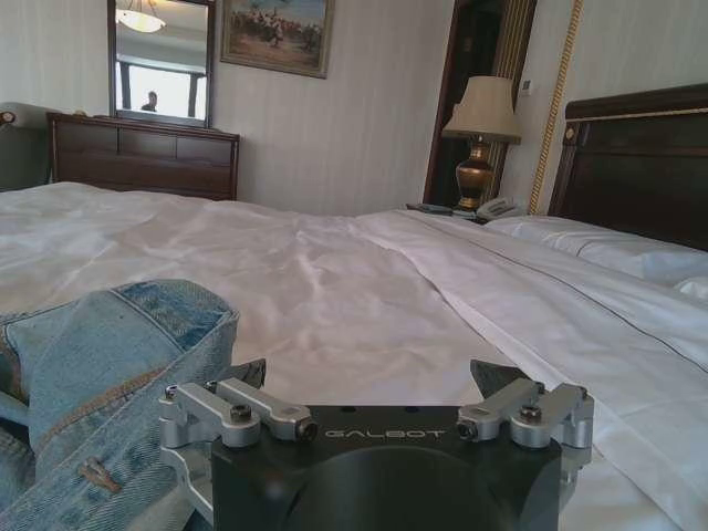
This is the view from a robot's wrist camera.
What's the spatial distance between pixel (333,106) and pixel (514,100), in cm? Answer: Looks like 143.4 centimetres.
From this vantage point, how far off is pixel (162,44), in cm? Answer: About 298.1 centimetres from the camera.
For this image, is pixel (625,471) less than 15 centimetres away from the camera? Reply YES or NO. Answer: NO
